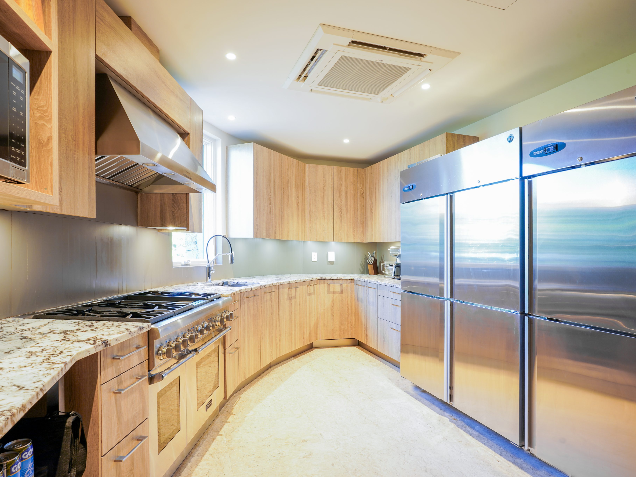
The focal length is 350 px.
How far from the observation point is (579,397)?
1.72 meters

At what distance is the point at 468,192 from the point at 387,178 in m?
1.99

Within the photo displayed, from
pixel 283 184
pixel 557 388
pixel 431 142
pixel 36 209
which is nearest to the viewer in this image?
pixel 36 209

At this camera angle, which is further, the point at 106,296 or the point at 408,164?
the point at 408,164

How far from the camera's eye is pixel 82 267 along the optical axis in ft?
6.71

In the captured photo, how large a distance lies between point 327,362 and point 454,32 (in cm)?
321

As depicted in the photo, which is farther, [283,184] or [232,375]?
[283,184]

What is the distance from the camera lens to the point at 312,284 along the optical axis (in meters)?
4.23

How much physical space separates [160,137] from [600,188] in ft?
7.53

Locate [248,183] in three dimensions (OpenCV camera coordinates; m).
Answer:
(-0.75, -0.60, 3.82)

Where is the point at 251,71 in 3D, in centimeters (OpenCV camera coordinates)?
(-48, -122, 257)

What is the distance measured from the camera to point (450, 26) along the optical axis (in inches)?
78.8

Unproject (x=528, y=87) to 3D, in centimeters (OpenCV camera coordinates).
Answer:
(168, -121, 274)

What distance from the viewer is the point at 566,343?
1.78m

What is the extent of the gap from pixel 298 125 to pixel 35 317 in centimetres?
282

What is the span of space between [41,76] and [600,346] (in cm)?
262

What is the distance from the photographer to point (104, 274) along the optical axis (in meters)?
2.24

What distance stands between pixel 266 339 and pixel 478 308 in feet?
6.57

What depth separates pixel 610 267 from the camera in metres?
1.60

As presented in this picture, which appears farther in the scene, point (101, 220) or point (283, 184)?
point (283, 184)

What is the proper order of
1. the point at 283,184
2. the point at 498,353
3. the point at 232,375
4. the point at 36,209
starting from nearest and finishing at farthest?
the point at 36,209, the point at 498,353, the point at 232,375, the point at 283,184

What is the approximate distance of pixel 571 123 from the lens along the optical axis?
178cm

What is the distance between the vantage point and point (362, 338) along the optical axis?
4256 millimetres
